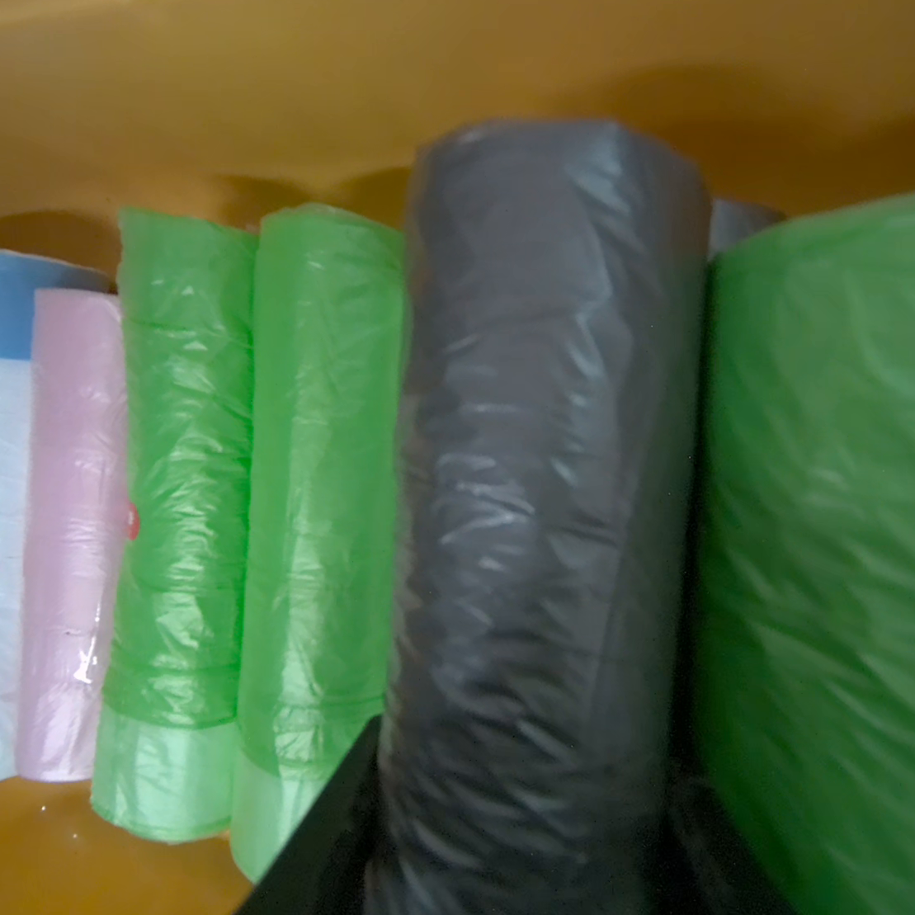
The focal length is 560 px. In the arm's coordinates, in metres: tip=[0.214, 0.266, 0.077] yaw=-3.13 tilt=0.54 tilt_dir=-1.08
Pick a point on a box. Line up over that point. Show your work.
Box: pixel (503, 39)
Going straight down, the gripper lands at: (517, 759)
Error right in the image ≈ -0.005 m
Error up in the image ≈ 0.121 m
Image right, in the arm's axes = (cos(yaw), sin(yaw)) = (cos(-3.13), sin(-3.13)) = (-1.000, -0.012)
Image up, in the arm's axes = (-sin(yaw), cos(yaw)) = (0.012, -1.000)
Move = error right × image right + error up × image up = -0.005 × (-1.000, -0.012) + 0.121 × (0.012, -1.000) = (0.006, -0.121) m
Target = tip + move = (0.214, 0.266) + (0.006, -0.121) = (0.220, 0.145) m
Length of the move = √(0.006² + (-0.121)²) = 0.121 m
Lined up before the move (within 0.02 m)? 0.121 ≥ 0.02, so no
